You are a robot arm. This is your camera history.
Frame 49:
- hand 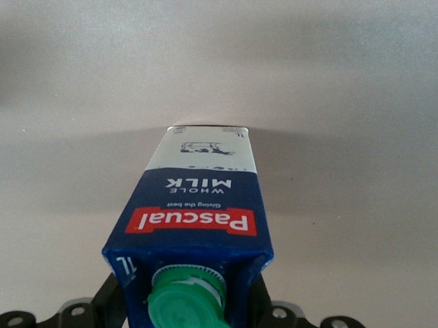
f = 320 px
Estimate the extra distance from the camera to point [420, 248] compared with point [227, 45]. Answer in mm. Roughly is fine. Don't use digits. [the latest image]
Seventy-six millimetres.
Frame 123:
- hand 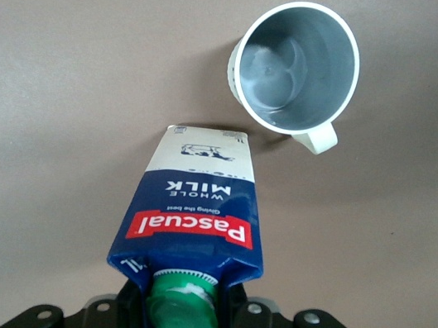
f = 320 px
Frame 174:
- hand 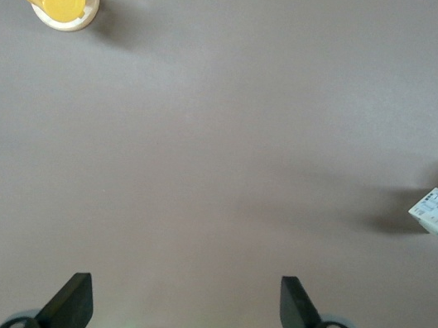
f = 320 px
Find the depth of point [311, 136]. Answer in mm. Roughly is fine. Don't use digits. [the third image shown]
Six hundred forty-four millimetres.
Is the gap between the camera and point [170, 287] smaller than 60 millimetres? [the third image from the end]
No.
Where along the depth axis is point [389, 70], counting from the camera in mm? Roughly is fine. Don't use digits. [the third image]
Six hundred nineteen millimetres.
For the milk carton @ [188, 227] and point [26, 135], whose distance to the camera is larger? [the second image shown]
Point [26, 135].
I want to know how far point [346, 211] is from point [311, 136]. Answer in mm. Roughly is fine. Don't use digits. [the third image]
One hundred seventy-six millimetres.
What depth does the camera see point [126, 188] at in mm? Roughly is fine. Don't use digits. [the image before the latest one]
Three hundred twenty-seven millimetres.
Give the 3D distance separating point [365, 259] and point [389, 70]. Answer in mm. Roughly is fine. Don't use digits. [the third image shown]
Three hundred eighty-seven millimetres.
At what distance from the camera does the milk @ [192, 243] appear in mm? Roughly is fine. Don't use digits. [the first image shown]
One hundred twenty-eight millimetres.
